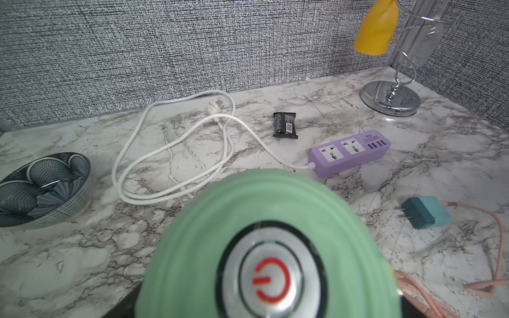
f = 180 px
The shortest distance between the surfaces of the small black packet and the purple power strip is 56 millimetres.
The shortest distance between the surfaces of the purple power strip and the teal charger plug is 83 millimetres.
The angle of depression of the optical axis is 48°.
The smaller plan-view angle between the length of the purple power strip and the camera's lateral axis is 19°.
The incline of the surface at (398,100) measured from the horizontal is 3°.
